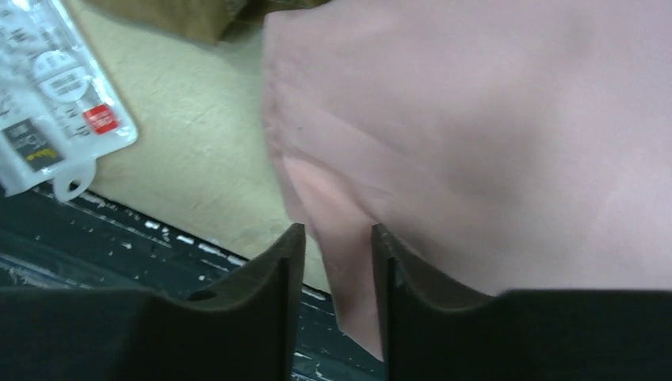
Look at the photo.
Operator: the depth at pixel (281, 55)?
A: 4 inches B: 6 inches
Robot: B
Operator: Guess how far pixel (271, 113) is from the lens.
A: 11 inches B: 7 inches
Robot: B
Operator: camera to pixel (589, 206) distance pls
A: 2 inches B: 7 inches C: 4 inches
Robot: B
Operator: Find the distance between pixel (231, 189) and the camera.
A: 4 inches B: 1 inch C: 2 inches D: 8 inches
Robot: D
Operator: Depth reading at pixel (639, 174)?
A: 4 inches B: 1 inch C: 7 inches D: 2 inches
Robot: C
